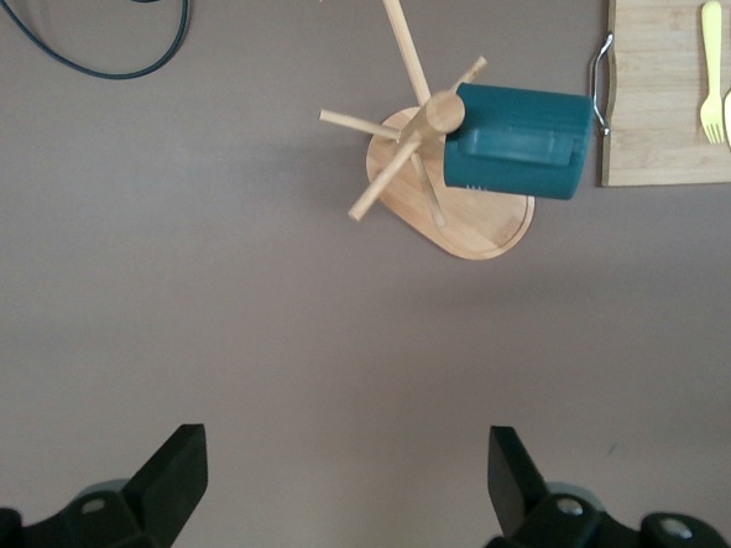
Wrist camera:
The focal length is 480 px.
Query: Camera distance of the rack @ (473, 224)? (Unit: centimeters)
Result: The depth is 58.4 cm.
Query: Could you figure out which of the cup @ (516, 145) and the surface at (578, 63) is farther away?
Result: I'd go with the surface at (578, 63).
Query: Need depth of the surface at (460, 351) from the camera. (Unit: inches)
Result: 24.4 in from the camera.
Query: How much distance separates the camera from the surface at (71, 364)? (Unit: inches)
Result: I'd say 23.9 in.
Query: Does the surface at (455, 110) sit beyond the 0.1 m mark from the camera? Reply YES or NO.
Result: YES.
